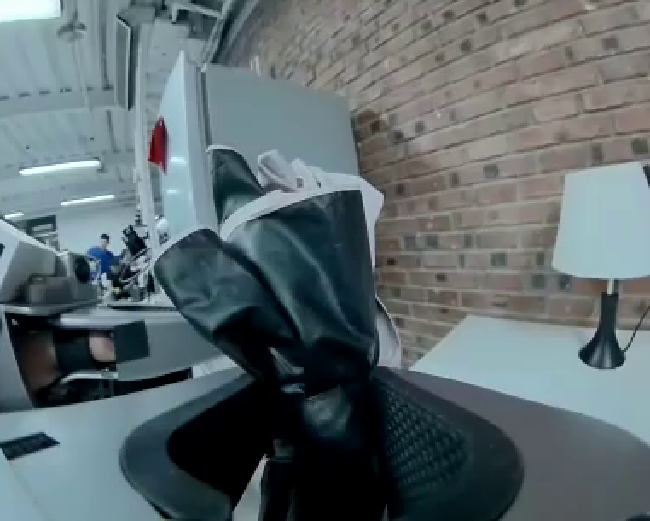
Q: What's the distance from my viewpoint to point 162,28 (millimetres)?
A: 1222 mm
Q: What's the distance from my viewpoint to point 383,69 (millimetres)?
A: 729 mm
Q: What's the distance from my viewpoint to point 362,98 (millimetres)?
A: 827 mm
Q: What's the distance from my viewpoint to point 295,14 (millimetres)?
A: 964 mm
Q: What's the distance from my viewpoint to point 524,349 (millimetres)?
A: 490 mm
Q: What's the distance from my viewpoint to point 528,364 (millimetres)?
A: 438 mm
